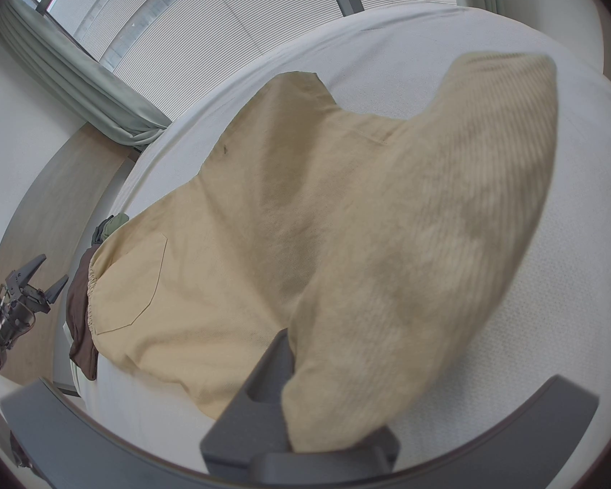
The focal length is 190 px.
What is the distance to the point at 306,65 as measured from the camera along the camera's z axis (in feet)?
0.851

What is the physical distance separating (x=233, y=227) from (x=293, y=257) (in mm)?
68

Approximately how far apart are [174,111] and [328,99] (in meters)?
1.365

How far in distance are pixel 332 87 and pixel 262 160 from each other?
147 millimetres

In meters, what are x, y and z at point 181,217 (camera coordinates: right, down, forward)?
(-0.153, -0.031, 0.201)

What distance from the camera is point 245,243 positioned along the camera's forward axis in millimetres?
136

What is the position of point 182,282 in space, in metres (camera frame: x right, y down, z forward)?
(-0.118, 0.038, 0.157)

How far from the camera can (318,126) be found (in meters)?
0.149

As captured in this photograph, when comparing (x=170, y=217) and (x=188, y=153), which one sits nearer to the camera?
(x=170, y=217)

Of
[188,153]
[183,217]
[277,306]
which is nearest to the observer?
[277,306]

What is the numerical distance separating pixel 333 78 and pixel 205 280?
10.95 inches

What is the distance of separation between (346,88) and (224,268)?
223 mm

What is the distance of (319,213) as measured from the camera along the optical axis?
11.7cm

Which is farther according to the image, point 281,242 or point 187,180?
point 187,180

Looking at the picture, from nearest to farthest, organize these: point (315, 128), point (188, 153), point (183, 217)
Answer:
point (315, 128) → point (183, 217) → point (188, 153)

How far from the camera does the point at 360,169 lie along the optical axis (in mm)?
115

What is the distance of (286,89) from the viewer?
0.139 m

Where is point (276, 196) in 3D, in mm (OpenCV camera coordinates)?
(-21, -35, 131)

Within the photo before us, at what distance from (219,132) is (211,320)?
30.6cm

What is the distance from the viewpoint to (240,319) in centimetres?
11.2

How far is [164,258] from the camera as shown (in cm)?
18.6

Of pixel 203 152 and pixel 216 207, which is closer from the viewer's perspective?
pixel 216 207

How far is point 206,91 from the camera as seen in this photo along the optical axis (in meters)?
0.856
